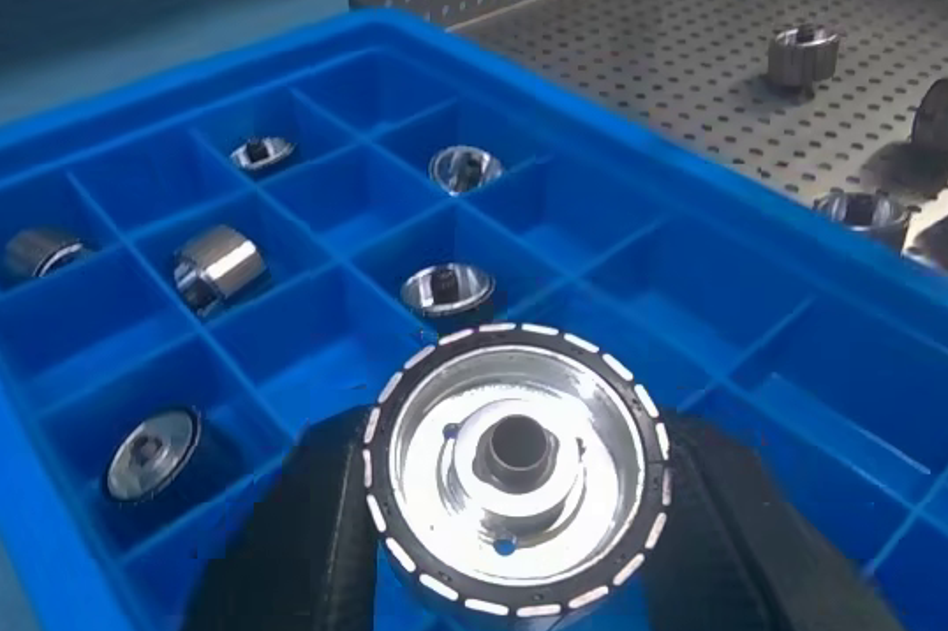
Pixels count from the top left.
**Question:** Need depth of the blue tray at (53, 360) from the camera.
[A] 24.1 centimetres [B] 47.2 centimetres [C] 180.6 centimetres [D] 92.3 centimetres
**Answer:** [A]

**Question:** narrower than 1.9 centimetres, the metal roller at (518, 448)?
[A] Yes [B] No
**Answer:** [B]

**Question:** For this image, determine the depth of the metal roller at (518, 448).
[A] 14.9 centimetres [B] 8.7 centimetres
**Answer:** [B]

